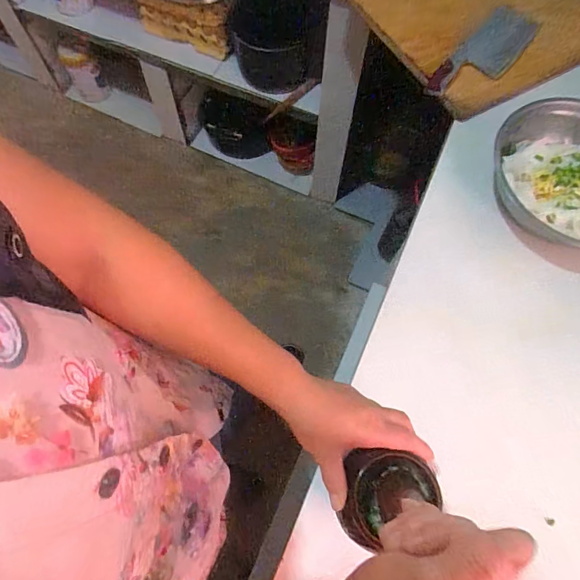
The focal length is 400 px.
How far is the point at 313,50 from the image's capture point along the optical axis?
1028mm

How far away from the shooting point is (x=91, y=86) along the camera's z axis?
1494 mm

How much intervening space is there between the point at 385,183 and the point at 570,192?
0.82 meters

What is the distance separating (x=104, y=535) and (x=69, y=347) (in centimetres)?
8.4

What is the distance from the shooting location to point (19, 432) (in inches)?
5.84

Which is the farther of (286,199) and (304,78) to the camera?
(286,199)

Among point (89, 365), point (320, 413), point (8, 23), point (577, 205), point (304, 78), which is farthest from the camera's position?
point (8, 23)

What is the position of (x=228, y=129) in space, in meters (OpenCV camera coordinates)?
(-0.210, -0.555, 1.378)

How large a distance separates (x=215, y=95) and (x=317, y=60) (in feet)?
1.27

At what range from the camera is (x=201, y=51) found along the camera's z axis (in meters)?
1.19

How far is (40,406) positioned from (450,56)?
0.74m

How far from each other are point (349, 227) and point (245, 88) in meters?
0.54

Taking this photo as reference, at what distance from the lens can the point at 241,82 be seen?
1180mm

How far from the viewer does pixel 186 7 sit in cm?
107.4

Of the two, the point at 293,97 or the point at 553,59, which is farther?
the point at 293,97

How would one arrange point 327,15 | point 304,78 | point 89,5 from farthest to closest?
point 89,5 → point 304,78 → point 327,15

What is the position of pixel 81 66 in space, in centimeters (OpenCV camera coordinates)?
(-73.7, -79.3, 142.0)

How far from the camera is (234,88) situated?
47.71 inches

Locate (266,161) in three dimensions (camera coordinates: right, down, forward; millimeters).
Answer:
(-84, -470, 1466)

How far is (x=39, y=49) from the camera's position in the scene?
57.01 inches

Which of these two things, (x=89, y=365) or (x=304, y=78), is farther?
(x=304, y=78)

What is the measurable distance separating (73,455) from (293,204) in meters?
1.33

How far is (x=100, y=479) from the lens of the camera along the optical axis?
17.5 cm
